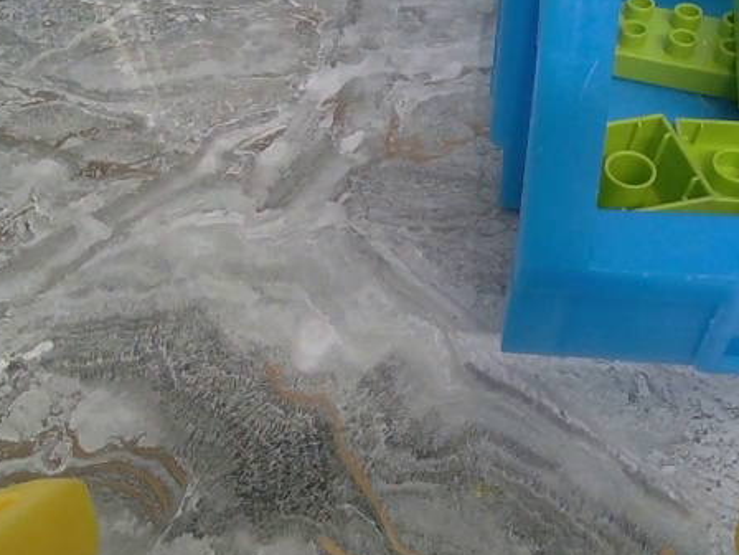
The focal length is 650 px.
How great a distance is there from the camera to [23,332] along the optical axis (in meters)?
0.179

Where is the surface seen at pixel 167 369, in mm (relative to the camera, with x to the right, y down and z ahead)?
(-52, 23, 169)

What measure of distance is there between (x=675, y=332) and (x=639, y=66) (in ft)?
0.406

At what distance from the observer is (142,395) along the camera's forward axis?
0.165 m

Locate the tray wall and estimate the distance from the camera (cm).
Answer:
[563, 207], 10.6 cm

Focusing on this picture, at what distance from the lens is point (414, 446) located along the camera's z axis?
0.152 meters

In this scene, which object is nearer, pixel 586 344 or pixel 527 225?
pixel 527 225

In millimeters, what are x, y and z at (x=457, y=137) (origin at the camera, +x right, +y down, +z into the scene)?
(29, -46, 211)

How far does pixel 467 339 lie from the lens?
0.549 ft

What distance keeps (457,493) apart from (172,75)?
0.591 ft

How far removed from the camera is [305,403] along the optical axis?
16.0 centimetres

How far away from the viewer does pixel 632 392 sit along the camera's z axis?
155mm

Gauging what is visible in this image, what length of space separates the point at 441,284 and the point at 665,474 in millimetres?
73

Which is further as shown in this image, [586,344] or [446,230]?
[446,230]

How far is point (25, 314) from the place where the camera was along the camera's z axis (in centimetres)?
18.2

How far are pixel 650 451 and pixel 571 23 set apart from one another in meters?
0.100

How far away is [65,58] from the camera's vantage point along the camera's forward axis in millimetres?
250

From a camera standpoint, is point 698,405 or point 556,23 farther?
point 698,405
